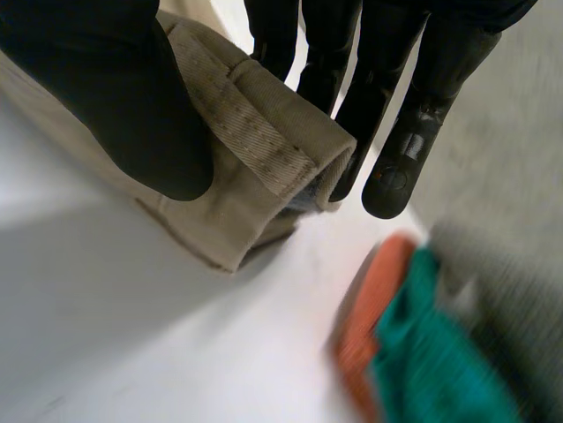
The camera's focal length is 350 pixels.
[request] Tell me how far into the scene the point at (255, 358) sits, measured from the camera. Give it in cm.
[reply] roughly 20.0 cm
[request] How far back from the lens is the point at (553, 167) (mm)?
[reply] roughly 526 mm
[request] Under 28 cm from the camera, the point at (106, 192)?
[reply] yes
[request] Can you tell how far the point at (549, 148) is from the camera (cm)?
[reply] roughly 52.2 cm
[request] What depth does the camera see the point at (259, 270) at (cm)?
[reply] roughly 23.2 cm
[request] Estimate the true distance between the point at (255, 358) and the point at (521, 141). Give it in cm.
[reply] roughly 54.7 cm
